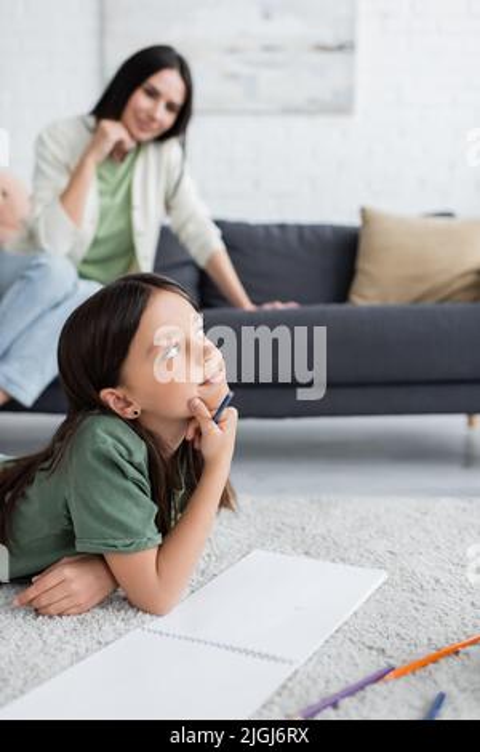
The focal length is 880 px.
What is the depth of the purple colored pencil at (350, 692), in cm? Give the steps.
Edges: (300, 717), (394, 668)
Physical size across the line of sight ≈ 10.6 cm
Size in the image = √((394 - 300)² + (717 - 668)²) = 106 px
Distance from the camera = focal length · physical size / size in the image = 880 · 10.6 / 106 = 88.0 cm
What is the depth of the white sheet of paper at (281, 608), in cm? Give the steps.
Edges: (151, 627), (384, 574)
Physical size across the line of sight ≈ 30.9 cm
Size in the image = √((384 - 151)² + (627 - 574)²) = 239 px
Distance from the camera = focal length · physical size / size in the image = 880 · 30.9 / 239 = 113.8 cm
